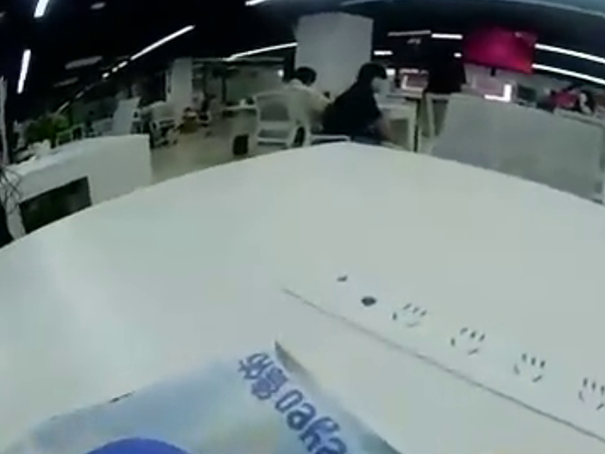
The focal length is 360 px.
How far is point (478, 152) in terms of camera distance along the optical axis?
899 mm

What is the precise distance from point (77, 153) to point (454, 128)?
68.27 inches

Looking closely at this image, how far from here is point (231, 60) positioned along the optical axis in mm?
4918

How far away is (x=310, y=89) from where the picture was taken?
3281mm

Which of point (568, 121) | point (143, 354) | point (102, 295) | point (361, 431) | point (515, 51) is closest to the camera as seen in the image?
point (361, 431)

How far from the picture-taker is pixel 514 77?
2575 millimetres

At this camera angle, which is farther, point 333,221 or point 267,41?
point 267,41

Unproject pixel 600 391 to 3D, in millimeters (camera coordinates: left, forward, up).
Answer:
(-173, 140, -89)

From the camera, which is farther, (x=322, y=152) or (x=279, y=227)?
(x=322, y=152)

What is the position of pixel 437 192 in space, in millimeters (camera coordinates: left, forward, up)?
(-193, 499, 54)

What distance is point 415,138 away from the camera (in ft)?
11.95

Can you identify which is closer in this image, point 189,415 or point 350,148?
point 189,415

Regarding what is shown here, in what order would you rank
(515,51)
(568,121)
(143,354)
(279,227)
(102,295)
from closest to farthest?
(143,354) → (102,295) → (279,227) → (568,121) → (515,51)

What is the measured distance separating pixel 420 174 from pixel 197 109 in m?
5.11

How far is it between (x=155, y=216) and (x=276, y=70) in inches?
195.76

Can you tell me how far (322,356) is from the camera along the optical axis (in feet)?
0.64

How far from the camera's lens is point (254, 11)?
15.263 ft

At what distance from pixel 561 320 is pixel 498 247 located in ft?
0.42

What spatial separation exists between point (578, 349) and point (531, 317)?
0.145ft

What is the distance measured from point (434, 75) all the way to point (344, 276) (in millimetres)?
2278

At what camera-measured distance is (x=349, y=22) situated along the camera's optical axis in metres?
4.47

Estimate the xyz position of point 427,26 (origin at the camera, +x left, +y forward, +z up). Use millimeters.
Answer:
(-1513, 4176, 2829)

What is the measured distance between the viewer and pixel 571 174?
739mm
